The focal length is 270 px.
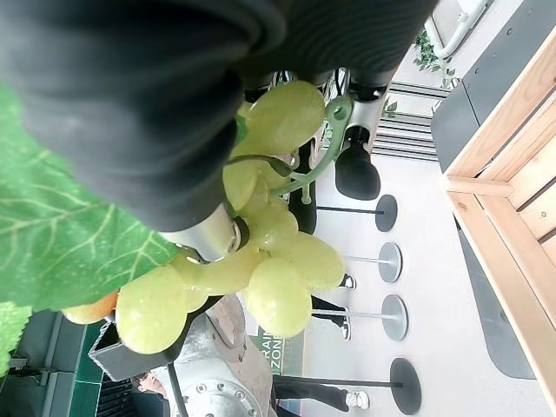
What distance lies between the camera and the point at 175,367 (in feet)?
0.778

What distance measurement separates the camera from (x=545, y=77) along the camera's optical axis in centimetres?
32.5

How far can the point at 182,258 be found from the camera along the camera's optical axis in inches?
4.47

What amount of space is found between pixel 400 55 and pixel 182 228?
90mm

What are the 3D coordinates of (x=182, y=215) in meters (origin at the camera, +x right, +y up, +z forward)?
(-0.022, 0.002, 0.075)

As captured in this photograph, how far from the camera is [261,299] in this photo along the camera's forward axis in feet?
0.381

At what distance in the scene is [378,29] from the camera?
0.075 metres

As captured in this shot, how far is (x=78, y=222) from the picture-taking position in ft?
0.286

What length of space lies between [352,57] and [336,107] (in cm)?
3.5

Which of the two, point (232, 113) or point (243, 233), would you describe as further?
point (243, 233)

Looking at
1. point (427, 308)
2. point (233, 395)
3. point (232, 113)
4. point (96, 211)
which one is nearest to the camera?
point (232, 113)

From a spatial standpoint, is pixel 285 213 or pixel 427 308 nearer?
pixel 285 213

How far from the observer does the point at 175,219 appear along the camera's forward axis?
7.6 centimetres

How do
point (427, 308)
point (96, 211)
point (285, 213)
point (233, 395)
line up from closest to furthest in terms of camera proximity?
point (96, 211) < point (285, 213) < point (233, 395) < point (427, 308)

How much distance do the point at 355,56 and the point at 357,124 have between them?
0.044 m

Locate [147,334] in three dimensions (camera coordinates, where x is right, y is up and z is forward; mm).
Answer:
(-46, -44, 108)

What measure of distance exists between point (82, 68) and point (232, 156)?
0.071m

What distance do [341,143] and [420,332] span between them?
1.865m

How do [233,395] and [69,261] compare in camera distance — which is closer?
[69,261]

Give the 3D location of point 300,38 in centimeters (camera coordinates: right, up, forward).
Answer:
(1.0, 5.0, 7.4)

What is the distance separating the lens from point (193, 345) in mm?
239

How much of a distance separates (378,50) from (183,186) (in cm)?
7.1

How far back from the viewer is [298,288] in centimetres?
11.8
